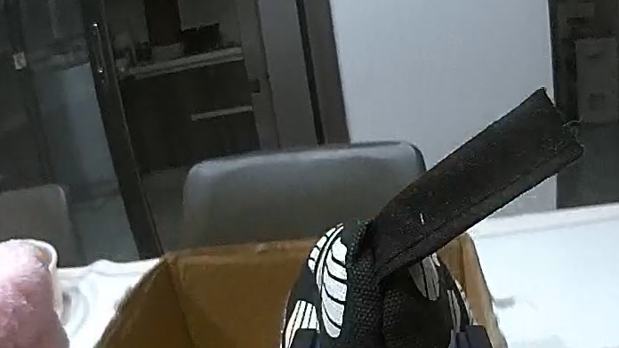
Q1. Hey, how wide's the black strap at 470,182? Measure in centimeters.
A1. 1.1cm

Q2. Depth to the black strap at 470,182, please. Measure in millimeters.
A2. 78mm

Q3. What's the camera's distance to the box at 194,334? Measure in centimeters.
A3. 41.9cm

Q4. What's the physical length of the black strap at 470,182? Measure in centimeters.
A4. 3.4cm

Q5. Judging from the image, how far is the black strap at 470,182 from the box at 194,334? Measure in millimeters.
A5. 397mm

